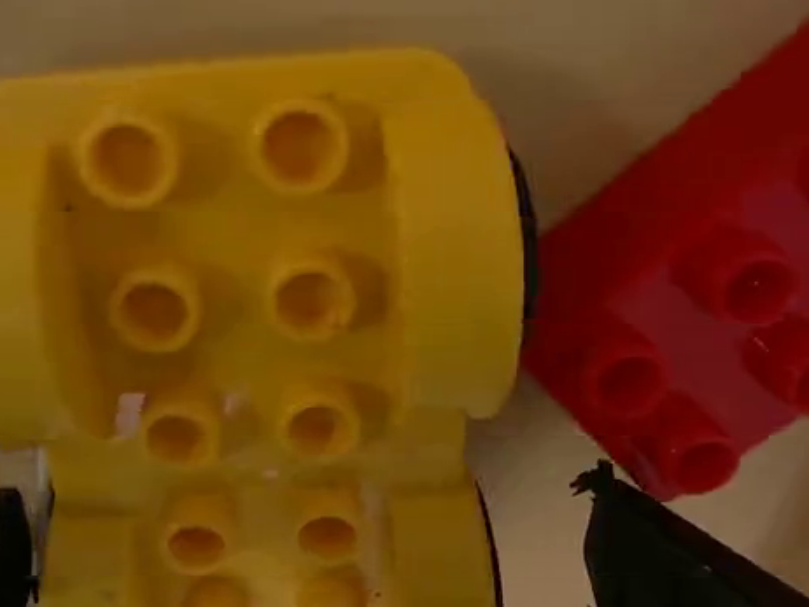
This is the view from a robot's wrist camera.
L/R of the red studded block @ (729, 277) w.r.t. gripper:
Right
